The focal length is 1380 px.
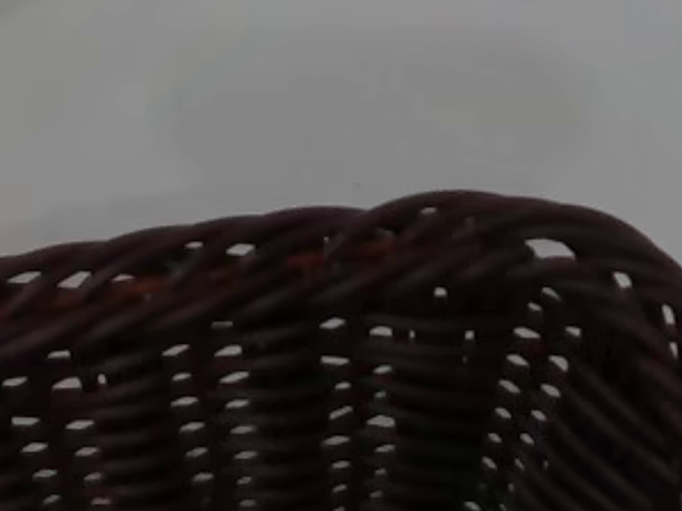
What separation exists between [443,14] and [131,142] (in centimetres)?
8.4

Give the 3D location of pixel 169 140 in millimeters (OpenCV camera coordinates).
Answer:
(-40, -27, 326)

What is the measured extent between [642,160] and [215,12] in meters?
0.112

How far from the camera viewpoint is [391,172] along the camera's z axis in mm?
322

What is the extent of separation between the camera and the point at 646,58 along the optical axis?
34.0cm

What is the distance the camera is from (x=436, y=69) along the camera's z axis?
337 mm

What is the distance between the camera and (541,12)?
34.6 centimetres

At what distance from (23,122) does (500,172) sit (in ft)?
0.367

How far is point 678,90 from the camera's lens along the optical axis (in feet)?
1.099

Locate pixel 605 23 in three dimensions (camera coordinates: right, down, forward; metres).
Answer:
(0.067, -0.059, 0.344)

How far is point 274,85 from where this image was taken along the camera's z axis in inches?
13.15

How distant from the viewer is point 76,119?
32.9 centimetres

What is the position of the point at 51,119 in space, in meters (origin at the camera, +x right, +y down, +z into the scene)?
(-0.068, -0.032, 0.329)

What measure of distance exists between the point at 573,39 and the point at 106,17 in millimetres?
117

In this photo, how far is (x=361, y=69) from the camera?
1.104 ft

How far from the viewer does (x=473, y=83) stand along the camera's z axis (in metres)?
0.335
